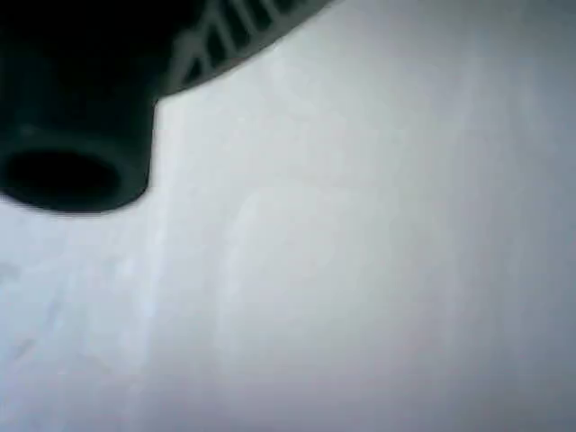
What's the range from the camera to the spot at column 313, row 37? The spot at column 313, row 37 is at a depth of 194 millimetres.
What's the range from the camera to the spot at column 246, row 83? The spot at column 246, row 83 is at a depth of 200 millimetres.
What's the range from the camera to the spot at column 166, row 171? The spot at column 166, row 171 is at a depth of 213 millimetres.
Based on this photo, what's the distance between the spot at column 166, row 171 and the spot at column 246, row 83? Measured in 3D, the distance from the spot at column 166, row 171 to the spot at column 246, row 83 is 62 millimetres.
